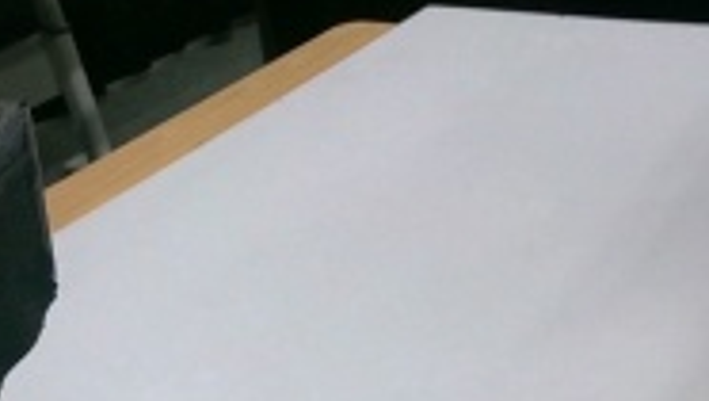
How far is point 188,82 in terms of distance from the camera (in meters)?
2.496

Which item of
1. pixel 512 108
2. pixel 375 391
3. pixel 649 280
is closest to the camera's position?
pixel 375 391

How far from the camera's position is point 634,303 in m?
0.345

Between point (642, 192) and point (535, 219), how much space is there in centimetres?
5.8

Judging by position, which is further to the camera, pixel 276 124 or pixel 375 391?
pixel 276 124

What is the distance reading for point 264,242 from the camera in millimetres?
436

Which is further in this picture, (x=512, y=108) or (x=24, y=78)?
(x=24, y=78)

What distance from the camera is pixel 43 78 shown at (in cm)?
189.5

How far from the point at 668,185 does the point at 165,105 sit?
208.0 cm

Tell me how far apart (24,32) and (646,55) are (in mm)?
1932

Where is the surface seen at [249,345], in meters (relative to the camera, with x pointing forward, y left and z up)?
(0.363, 0.046, -0.063)

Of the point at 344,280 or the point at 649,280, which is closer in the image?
the point at 649,280

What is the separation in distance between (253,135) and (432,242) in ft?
0.617

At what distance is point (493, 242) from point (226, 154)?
0.207 meters

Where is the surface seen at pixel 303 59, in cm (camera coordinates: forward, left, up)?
(72.1, 4.5, 12.4)

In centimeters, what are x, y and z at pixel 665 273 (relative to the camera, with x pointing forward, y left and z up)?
(36.0, -13.6, -3.1)

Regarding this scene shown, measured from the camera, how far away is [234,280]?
408 millimetres

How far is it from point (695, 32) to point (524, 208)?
26.1 centimetres

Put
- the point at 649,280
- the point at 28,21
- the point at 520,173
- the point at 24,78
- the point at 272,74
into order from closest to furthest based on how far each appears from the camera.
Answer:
the point at 649,280, the point at 520,173, the point at 272,74, the point at 24,78, the point at 28,21

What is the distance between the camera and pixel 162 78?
2559 millimetres

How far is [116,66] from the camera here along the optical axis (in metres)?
2.503

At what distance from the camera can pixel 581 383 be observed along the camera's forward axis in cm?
31.2

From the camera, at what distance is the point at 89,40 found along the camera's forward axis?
7.901 feet
